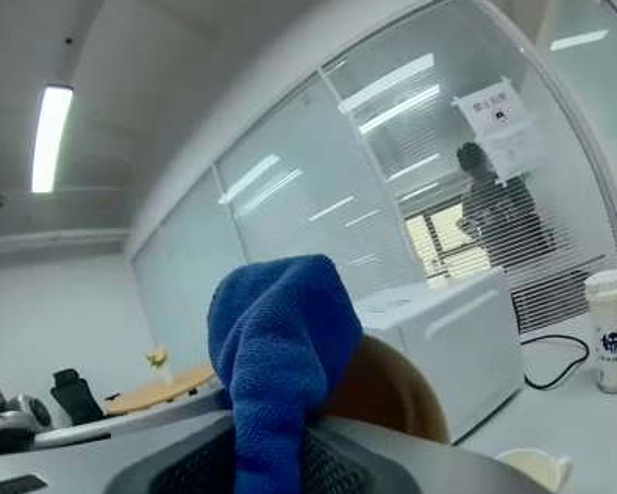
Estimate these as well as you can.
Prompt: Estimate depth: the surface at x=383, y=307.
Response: approximately 47 centimetres

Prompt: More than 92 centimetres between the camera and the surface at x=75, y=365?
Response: yes

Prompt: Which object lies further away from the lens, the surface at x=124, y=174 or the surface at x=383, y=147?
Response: the surface at x=124, y=174

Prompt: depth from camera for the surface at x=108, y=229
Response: approximately 245 centimetres

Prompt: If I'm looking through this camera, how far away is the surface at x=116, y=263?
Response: approximately 274 centimetres

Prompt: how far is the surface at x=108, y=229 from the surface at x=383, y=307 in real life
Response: approximately 339 centimetres

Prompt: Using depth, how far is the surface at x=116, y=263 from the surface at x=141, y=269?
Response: approximately 56 centimetres

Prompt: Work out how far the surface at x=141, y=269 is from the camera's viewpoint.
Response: approximately 265 centimetres

